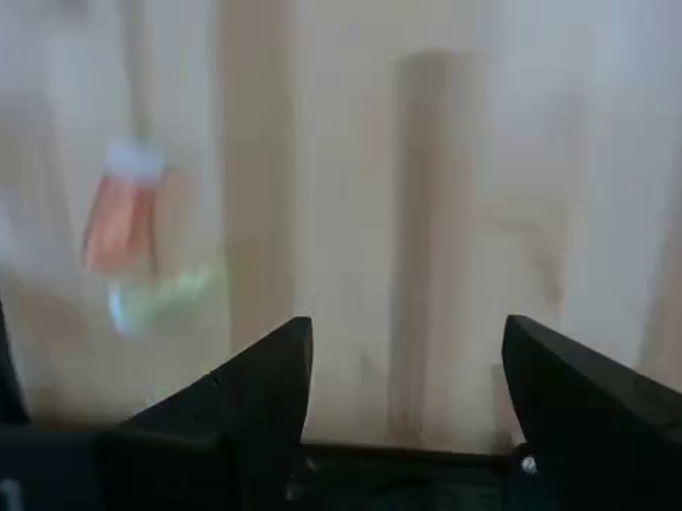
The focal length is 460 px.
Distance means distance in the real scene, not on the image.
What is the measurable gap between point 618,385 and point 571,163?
0.553ft

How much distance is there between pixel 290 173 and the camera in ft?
0.768

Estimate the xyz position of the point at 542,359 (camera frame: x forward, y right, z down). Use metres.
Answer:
(0.083, 0.037, 0.019)

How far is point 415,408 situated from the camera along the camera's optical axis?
25.6cm

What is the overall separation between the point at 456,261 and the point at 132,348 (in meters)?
0.193

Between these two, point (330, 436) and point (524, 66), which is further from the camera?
point (330, 436)

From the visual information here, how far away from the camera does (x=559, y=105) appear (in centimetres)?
20.4

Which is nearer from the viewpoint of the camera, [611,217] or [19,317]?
[611,217]

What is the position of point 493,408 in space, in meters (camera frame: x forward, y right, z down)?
(0.249, 0.084, 0.084)

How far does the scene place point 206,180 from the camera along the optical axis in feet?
0.795

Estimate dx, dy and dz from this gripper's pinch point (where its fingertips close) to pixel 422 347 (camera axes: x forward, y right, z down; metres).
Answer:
(0.138, 0.027, 0.030)

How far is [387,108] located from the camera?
0.218 meters

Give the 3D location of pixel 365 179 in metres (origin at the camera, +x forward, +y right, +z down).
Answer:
(0.228, 0.013, -0.037)

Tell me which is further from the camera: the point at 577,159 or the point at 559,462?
the point at 577,159

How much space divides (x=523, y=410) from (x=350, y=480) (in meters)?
0.187

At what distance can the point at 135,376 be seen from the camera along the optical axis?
0.282 metres

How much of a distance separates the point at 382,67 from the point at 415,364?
15.2 centimetres

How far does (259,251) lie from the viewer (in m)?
0.248

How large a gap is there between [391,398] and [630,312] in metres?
0.132

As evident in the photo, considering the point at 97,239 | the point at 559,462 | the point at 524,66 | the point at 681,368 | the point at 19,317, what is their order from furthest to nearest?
1. the point at 19,317
2. the point at 97,239
3. the point at 681,368
4. the point at 524,66
5. the point at 559,462

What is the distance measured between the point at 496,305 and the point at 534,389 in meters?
0.153

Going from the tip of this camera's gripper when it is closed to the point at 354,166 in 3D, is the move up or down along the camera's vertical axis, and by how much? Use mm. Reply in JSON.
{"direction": "up", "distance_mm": 63}

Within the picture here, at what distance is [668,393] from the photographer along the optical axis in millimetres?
65

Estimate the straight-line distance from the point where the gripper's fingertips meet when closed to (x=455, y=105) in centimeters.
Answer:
14.2

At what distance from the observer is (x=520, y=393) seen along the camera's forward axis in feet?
0.305

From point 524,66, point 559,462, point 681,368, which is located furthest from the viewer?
point 681,368

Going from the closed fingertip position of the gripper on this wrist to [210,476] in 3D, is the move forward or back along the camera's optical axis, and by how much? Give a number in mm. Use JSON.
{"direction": "back", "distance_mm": 53}
